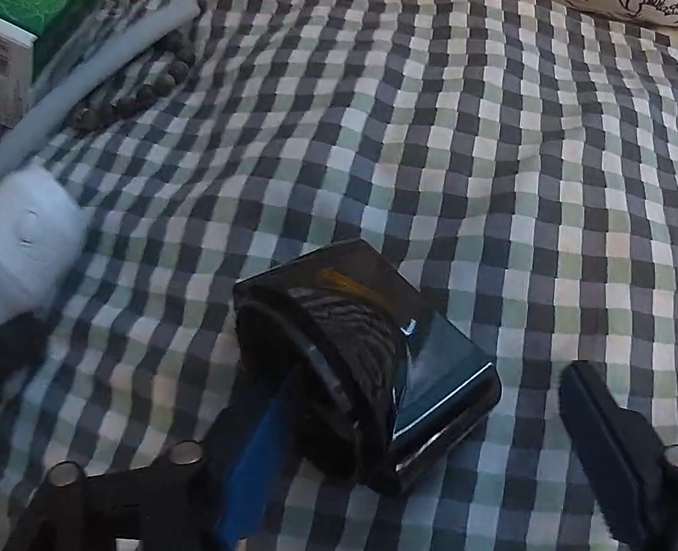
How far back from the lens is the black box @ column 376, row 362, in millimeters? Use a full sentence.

Along the camera's viewing axis, the black box @ column 376, row 362 is 104 millimeters out.

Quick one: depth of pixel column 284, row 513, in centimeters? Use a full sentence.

From the viewpoint of this photo, pixel column 284, row 513 is 12.9 centimeters away.

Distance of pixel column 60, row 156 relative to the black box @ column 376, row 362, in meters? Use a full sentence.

Taking depth into account, the black box @ column 376, row 362 and pixel column 60, row 156 are 0.205 meters apart.

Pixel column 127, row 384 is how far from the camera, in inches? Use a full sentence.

The distance between the lens and pixel column 127, row 384 is 5.9 inches.

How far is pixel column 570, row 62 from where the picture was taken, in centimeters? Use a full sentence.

The z-distance from the camera to pixel column 570, row 62 is 19.2 centimeters.

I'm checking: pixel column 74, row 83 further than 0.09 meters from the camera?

yes

